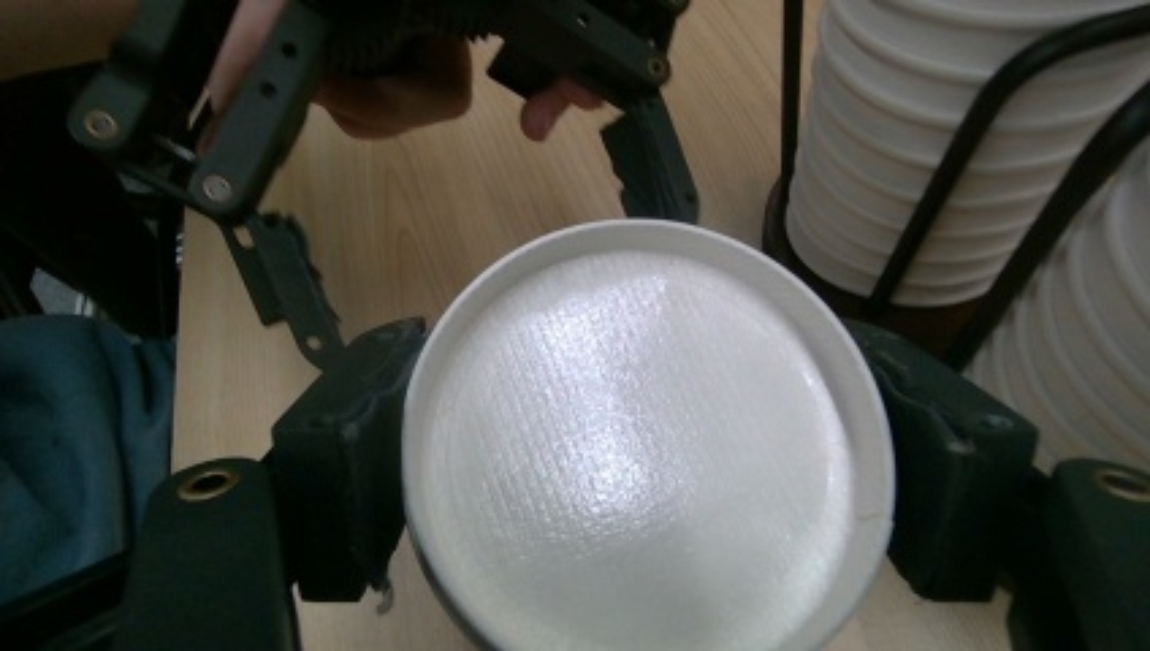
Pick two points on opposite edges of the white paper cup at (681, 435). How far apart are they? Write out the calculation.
Actual size ≈ 6.3 cm
Edges: (405, 435), (888, 435)
Size in pixels = 888 - 405 = 483 px
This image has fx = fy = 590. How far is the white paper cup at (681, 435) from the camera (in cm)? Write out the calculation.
Distance = focal length × actual size / size in pixels = 590 × 6.3 / 483 = 7.7 cm
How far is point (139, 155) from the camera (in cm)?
13.2
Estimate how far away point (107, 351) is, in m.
0.312
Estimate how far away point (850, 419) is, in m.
0.079
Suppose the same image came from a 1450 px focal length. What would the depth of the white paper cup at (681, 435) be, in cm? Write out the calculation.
Distance = focal length × actual size / size in pixels = 1450 × 6.3 / 483 = 18.9 cm
